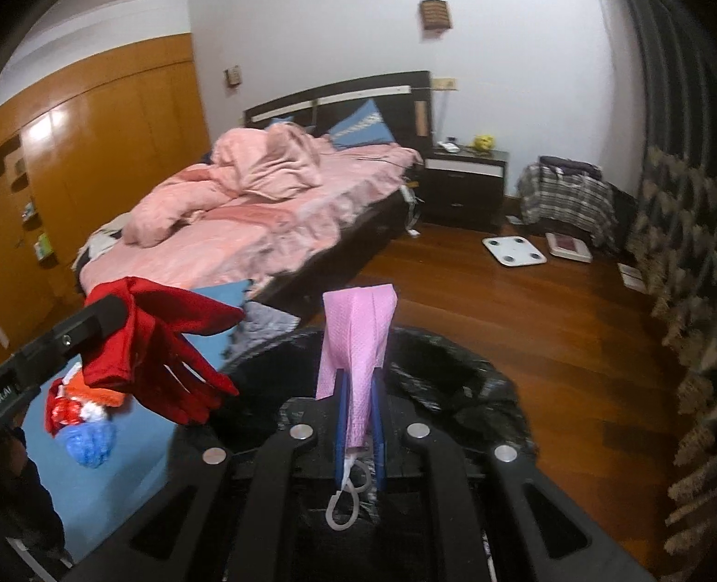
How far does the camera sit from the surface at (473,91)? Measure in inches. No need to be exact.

55 in

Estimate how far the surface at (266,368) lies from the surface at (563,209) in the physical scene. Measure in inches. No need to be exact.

69 in

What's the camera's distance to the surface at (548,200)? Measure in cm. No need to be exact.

133 cm

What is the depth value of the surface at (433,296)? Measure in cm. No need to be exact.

119 cm

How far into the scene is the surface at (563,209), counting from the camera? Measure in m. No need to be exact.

1.31 m

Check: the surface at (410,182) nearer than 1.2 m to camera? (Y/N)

N

